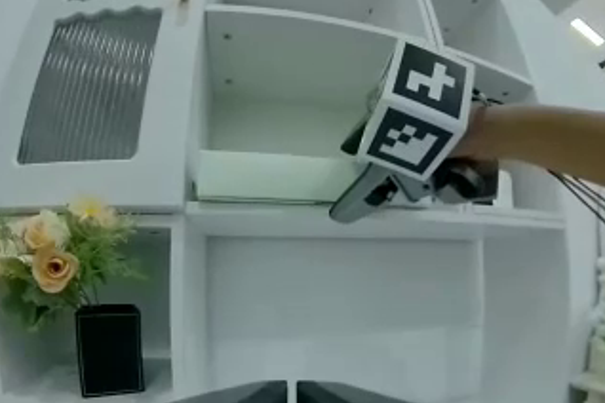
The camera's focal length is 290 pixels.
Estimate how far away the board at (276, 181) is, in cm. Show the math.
True size ≈ 6.0 cm
Edge pixels: (276, 202), (278, 154)
Size in pixels = √((278 - 276)² + (202 - 154)²) = 48 px
Depth = focal length × true size / size in pixels = 290 × 6.0 / 48 = 36.2 cm
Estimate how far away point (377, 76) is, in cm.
52.3
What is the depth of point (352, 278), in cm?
61.4
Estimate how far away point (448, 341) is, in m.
0.638
